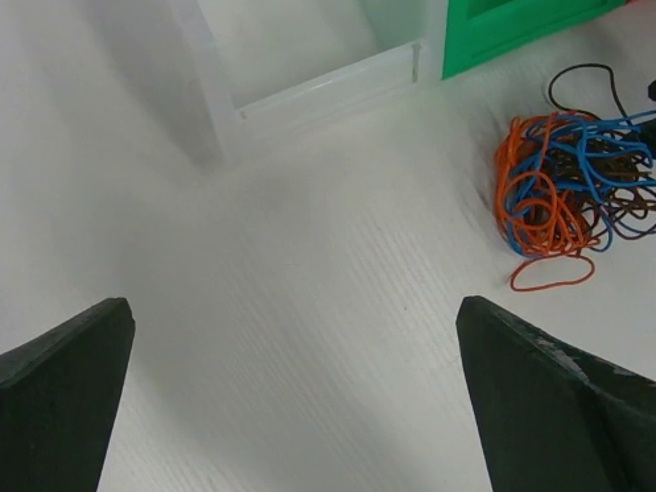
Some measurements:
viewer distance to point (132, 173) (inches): 11.2
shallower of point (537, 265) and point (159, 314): point (159, 314)
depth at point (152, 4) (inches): 11.4
